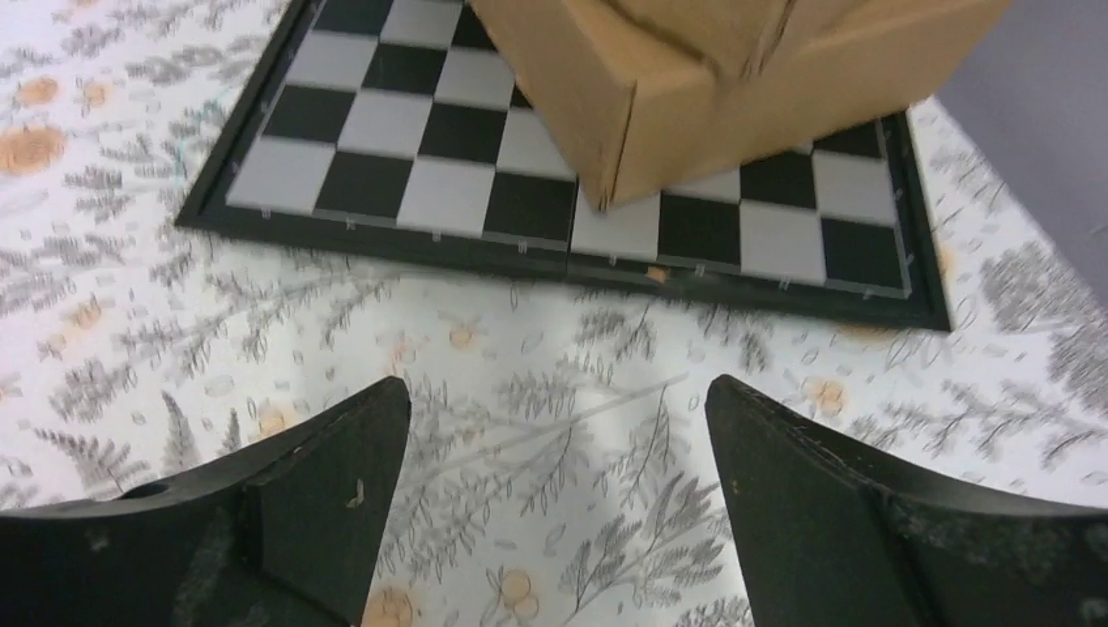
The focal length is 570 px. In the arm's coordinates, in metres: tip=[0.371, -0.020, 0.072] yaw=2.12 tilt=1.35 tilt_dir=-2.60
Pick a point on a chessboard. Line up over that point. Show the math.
Chessboard: pixel (386, 157)
Where the gripper would land: (546, 456)
Gap right in the image ≈ -0.072 m
Gap up in the image ≈ 0.124 m
Image right, in the arm's axes = (cos(yaw), sin(yaw)) = (cos(2.12), sin(2.12)) = (-0.522, 0.853)
Image up, in the arm's axes = (-sin(yaw), cos(yaw)) = (-0.853, -0.522)
Move = gap right × image right + gap up × image up = -0.072 × (-0.522, 0.853) + 0.124 × (-0.853, -0.522) = (-0.068, -0.126) m
Goal = tip + move = (0.371, -0.020) + (-0.068, -0.126) = (0.303, -0.146) m
Distance to move = √((-0.068)² + (-0.126)²) = 0.143 m
Already lined up (within 0.02 m)? 0.143 ≥ 0.02, so no
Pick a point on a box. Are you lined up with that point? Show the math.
Box: pixel (652, 127)
Where the gripper would land: (546, 456)
Gap right in the image ≈ 0.035 m
Gap up in the image ≈ 0.103 m
Image right, in the arm's axes = (cos(yaw), sin(yaw)) = (cos(2.12), sin(2.12)) = (-0.522, 0.853)
Image up, in the arm's axes = (-sin(yaw), cos(yaw)) = (-0.853, -0.522)
Move = gap right × image right + gap up × image up = 0.035 × (-0.522, 0.853) + 0.103 × (-0.853, -0.522) = (-0.106, -0.024) m
Goal = tip + move = (0.371, -0.020) + (-0.106, -0.024) = (0.265, -0.044) m
Distance to move = √((-0.106)² + (-0.024)²) = 0.109 m
Lined up (within 0.02 m)? 0.109 ≥ 0.02, so no
